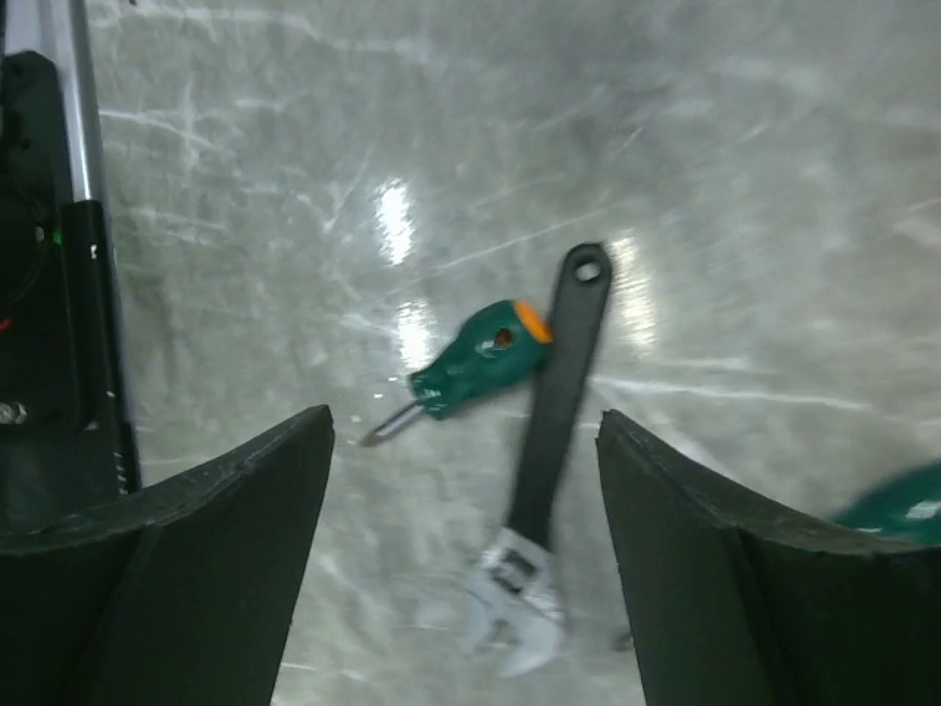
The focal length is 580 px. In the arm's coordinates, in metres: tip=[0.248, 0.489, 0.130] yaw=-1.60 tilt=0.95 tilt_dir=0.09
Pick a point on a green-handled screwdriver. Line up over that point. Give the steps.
Green-handled screwdriver: pixel (497, 349)
Spot straight below the gripper: (514, 406)
Offset right in the image ≈ -0.003 m
Offset up in the image ≈ 0.024 m
Image right, in the arm's axes = (cos(yaw), sin(yaw)) = (cos(-1.60), sin(-1.60)) = (-0.029, -1.000)
Image up, in the arm's axes = (-sin(yaw), cos(yaw)) = (1.000, -0.029)
Move = offset right × image right + offset up × image up = -0.003 × (-0.029, -1.000) + 0.024 × (1.000, -0.029) = (0.024, 0.002) m
New position = tip + move = (0.248, 0.489) + (0.024, 0.002) = (0.272, 0.491) m
Distance to move = √(0.024² + 0.002²) = 0.024 m
Already lined up (within 0.02 m)? 0.024 ≥ 0.02, so no
